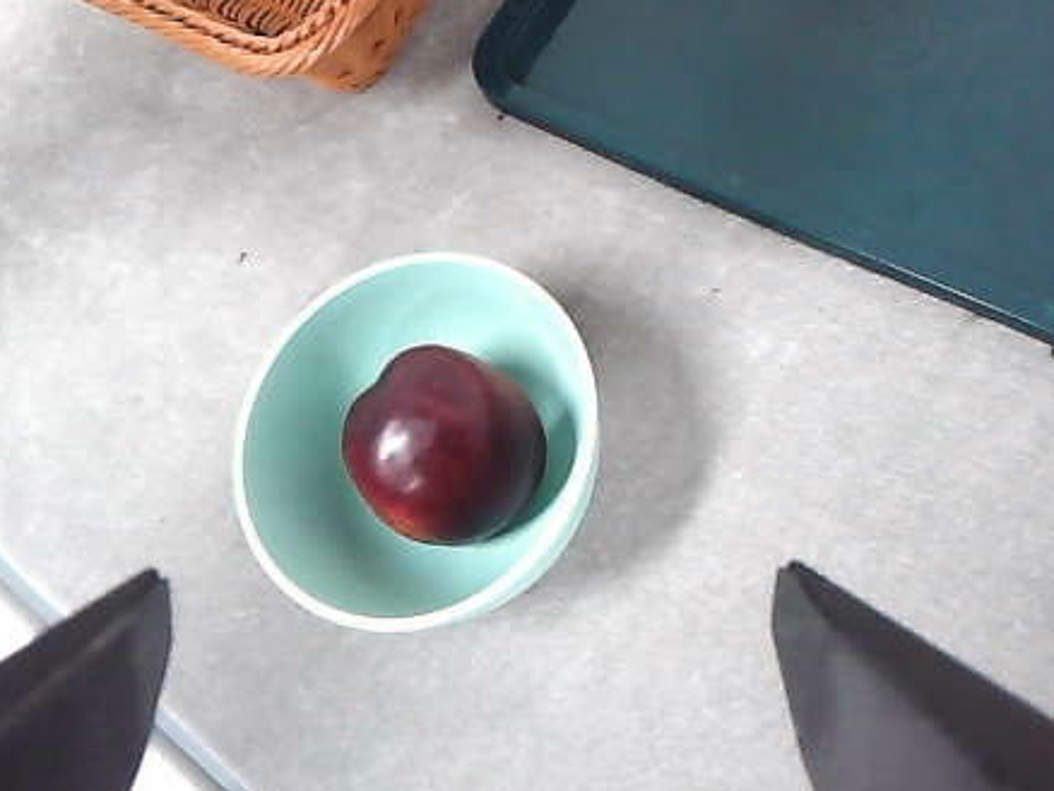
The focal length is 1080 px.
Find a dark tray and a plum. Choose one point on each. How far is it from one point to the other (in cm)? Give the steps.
Dark tray: at (886, 56), depth: about 38.1 cm
Plum: at (446, 443), depth: about 32.2 cm
Difference in the image plane: about 20.0 cm
Depth difference = 38.1 - 32.2 = 5.9 cm
Straight-line distance = sqrt(difference in the image plane^2 + depth difference^2) = sqrt(20.0^2 + 5.9^2) = 20.9 cm
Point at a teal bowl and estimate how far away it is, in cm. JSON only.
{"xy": [287, 537], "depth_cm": 34.3}
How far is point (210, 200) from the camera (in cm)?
47.5
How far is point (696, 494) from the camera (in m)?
0.349
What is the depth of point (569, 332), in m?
0.334
